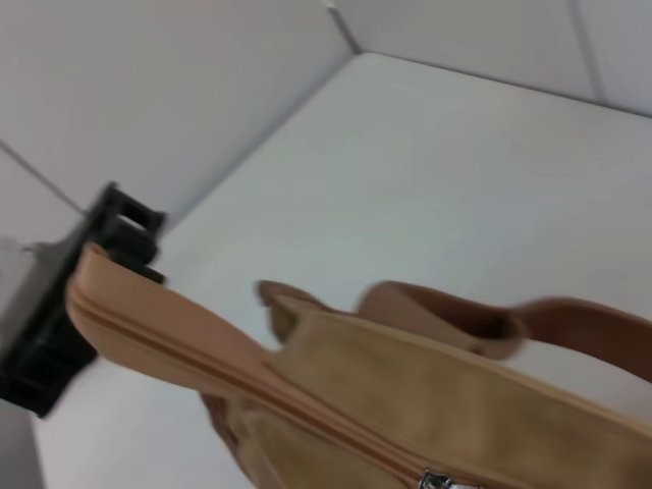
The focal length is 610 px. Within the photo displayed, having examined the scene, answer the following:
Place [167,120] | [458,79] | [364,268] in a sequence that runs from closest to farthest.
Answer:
1. [364,268]
2. [458,79]
3. [167,120]

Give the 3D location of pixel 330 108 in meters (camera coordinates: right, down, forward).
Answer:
(-0.003, -0.173, 0.777)

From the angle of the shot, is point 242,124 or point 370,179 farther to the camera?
point 242,124

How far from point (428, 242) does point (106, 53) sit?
0.44m

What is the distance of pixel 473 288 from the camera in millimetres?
483

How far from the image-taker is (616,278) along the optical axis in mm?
424

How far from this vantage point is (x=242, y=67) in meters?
0.80

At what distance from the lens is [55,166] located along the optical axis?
2.400ft

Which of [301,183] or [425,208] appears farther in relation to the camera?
[301,183]

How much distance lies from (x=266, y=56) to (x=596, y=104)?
436 mm

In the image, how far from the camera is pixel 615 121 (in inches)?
20.20

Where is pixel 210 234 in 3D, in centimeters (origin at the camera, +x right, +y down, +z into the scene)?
(-14.7, -1.3, 73.9)

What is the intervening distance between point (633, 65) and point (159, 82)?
52.6cm

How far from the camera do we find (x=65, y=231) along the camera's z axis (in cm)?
76.5

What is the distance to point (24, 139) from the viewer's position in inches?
27.68

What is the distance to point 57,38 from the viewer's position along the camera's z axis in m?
0.68

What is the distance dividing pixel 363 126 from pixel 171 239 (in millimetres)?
279

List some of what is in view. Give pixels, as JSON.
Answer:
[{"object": "zipper", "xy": [220, 372]}]
